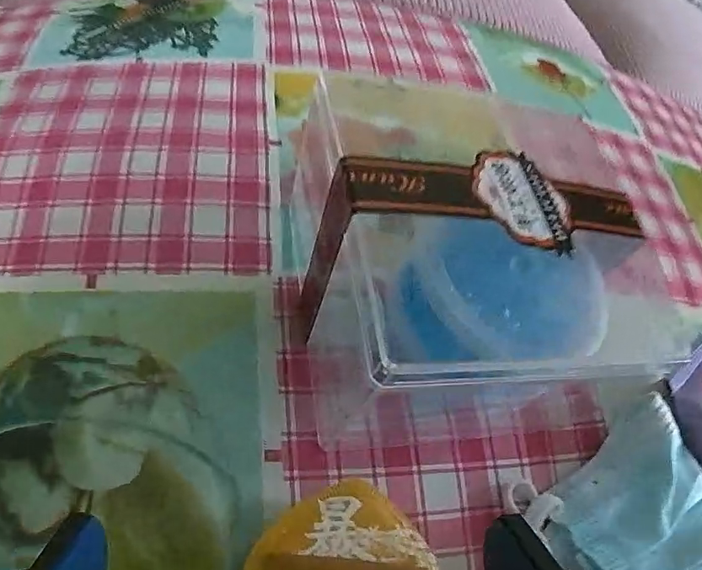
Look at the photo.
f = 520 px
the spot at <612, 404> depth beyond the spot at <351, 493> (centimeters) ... 5.2
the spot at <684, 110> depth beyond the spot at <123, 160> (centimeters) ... 17.4
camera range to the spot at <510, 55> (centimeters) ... 30.2
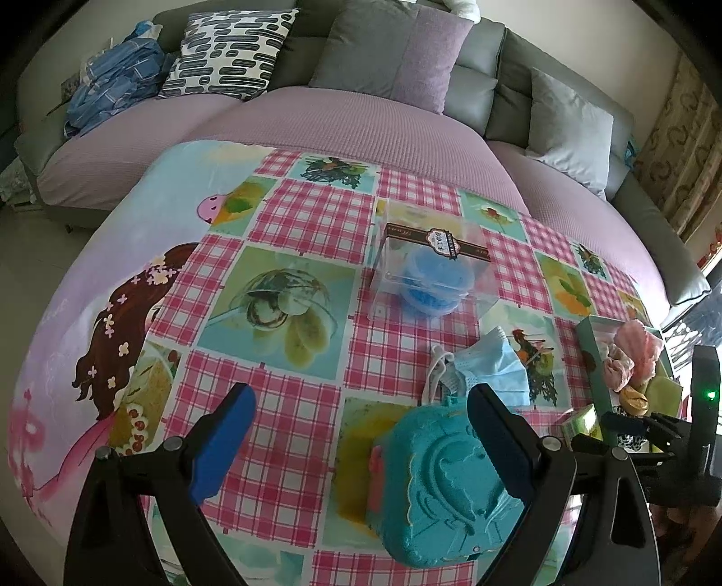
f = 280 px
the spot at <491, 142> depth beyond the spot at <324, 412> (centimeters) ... 58.4
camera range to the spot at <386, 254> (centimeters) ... 19.7
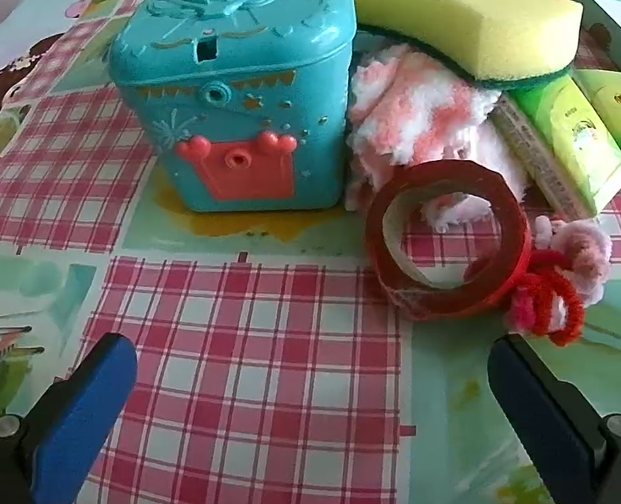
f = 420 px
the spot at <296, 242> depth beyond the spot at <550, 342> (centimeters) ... 3.7
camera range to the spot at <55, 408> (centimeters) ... 7.3
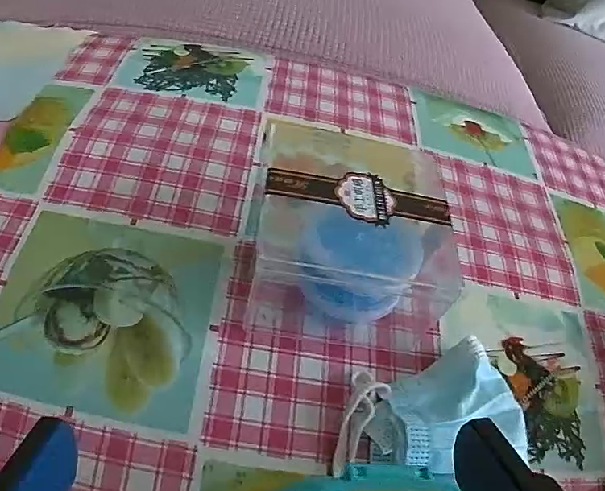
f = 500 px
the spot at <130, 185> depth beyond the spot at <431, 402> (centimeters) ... 6.6
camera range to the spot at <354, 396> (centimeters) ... 22.7
